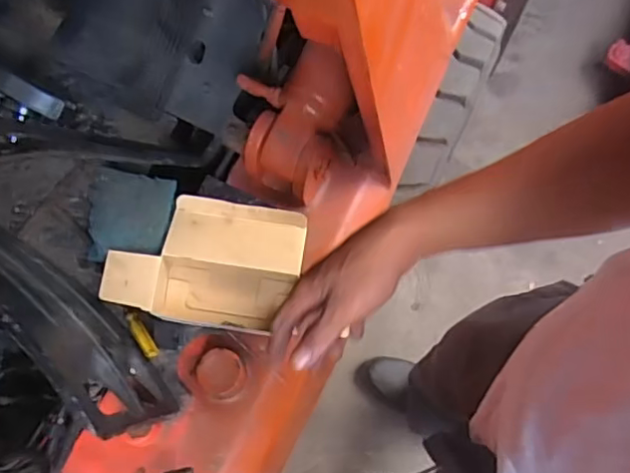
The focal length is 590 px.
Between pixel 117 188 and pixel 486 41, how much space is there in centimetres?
65.0

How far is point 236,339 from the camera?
31.27 inches

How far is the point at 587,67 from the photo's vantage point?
176.0cm

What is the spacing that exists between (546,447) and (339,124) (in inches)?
20.02

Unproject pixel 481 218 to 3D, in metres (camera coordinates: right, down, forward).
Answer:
(0.123, -0.014, 0.445)

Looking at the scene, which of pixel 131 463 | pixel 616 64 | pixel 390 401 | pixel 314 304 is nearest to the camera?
pixel 314 304

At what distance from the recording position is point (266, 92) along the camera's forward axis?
0.775 metres

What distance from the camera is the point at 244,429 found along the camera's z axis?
0.765 meters

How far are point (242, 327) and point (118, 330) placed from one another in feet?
0.518

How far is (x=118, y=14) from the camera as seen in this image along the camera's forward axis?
909mm

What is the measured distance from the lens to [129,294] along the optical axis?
2.395 ft

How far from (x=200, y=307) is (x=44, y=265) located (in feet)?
0.686

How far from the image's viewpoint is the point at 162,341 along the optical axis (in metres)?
0.778

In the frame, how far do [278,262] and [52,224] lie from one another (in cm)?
34.5

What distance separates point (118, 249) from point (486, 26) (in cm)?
73.7

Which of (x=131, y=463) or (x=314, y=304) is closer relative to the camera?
(x=314, y=304)

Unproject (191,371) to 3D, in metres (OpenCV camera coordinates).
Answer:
(-0.163, 0.178, 0.778)

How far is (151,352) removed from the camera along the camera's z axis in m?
0.756

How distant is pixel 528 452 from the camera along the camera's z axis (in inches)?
14.96

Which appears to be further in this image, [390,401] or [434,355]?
[390,401]

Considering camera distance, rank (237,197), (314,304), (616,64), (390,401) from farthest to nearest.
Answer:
(616,64)
(390,401)
(237,197)
(314,304)

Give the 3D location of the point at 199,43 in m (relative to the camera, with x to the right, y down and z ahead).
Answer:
(-0.169, -0.283, 0.867)

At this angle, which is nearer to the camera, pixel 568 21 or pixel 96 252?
pixel 96 252
